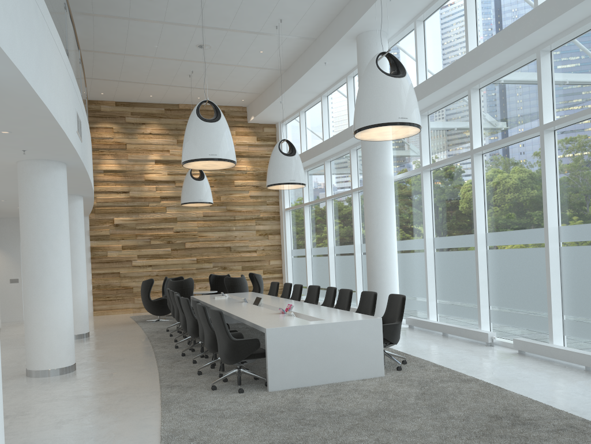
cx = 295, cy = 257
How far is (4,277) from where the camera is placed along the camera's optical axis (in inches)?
598

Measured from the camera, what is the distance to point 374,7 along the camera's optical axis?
31.6 ft

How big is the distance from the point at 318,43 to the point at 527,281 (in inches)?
296

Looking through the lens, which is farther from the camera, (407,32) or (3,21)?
(407,32)

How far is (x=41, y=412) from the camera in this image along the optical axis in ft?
18.1

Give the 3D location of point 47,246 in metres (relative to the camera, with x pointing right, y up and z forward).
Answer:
(-3.55, 0.16, 7.32)

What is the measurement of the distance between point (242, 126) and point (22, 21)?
13391 millimetres

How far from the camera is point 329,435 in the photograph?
4.37m

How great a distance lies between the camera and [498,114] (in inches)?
320

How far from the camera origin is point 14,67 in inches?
155

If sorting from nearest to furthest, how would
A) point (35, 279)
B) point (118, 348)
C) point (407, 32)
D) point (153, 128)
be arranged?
point (35, 279)
point (118, 348)
point (407, 32)
point (153, 128)

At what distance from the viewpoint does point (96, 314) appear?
1588cm

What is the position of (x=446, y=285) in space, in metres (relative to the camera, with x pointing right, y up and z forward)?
(2.87, -0.54, 9.74)

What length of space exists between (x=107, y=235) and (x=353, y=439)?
1355 cm

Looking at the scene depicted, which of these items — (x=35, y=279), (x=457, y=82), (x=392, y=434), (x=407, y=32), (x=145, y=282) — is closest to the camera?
(x=392, y=434)

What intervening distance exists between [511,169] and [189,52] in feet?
27.8

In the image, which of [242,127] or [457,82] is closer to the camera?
[457,82]

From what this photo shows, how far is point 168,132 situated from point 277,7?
7149mm

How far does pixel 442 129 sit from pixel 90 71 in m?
9.45

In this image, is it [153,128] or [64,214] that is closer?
[64,214]

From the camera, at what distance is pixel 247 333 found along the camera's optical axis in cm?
1051

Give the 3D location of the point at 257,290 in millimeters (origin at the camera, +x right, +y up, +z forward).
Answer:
(-1094, -938, 14585)

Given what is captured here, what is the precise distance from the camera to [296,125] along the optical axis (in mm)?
16677
